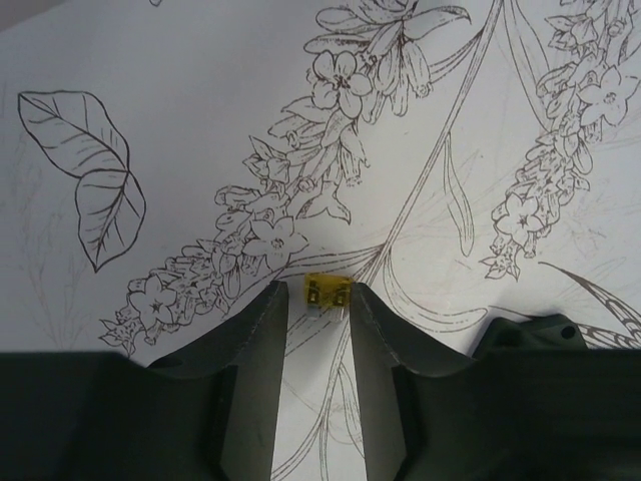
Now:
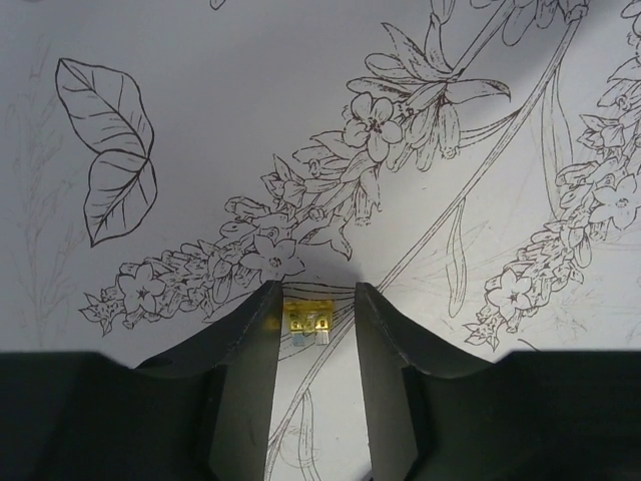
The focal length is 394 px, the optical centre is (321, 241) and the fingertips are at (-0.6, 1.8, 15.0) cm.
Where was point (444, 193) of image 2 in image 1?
[427, 133]
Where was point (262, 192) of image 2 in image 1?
[248, 177]
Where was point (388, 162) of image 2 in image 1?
[364, 116]
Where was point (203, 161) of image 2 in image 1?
[183, 161]
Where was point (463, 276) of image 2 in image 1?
[467, 211]
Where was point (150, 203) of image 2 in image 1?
[142, 215]
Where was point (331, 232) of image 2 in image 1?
[325, 200]
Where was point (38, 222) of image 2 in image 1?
[39, 261]
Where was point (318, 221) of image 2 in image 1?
[310, 192]
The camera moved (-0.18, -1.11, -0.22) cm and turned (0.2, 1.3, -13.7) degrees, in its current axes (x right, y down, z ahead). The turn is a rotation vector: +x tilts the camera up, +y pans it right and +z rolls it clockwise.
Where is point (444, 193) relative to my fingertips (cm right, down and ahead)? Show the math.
In image 1: (427, 133)
Lens distortion: small
Without the rotation = (427, 133) rotated by (-0.2, -1.3, 13.7) degrees = (440, 162)
Disparity in y = 162 − 193 = -31 px
Pixels from centre = 162 − 241 = -79 px
Depth = (focal length × move down − pixels from centre × move ahead) / disparity = (394 × (-1.11) − (-79) × (-0.22)) / (-31) = (-437.34 − 17.38) / (-31) = -454.72 / (-31) = 14.7 cm
Right of the camera = (x − centre x) × depth / focal length = (444 − 321) × 14.7 / 394 = 4.6 cm
Down from the camera = (y − centre y) × depth / focal length = (193 − 241) × 14.7 / 394 = -1.8 cm
From the fingertips = (right, down, depth) − fingertips = (4.6, -1.8, 14.7) − (-0.6, 1.8, 15.0) = (5.2, -3.6, -0.3) cm
Between the fingers? no
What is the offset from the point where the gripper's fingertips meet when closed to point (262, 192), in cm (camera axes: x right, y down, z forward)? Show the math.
In image 1: (248, 177)
Lens distortion: small
Without the rotation = (248, 177) rotated by (-0.2, -1.3, 13.7) degrees = (256, 162)
Disparity in y = 162 − 192 = -30 px
Pixels from centre = 162 − 241 = -79 px
Depth = (focal length × move down − pixels from centre × move ahead) / disparity = (394 × (-1.11) − (-79) × (-0.22)) / (-30) = (-437.34 − 17.38) / (-30) = -454.72 / (-30) = 15.2 cm
Right of the camera = (x − centre x) × depth / focal length = (262 − 321) × 15.2 / 394 = -2.3 cm
Down from the camera = (y − centre y) × depth / focal length = (192 − 241) × 15.2 / 394 = -1.9 cm
From the fingertips = (right, down, depth) − fingertips = (-2.3, -1.9, 15.2) − (-0.6, 1.8, 15.0) = (-1.7, -3.7, 0.2) cm
Between the fingers? no
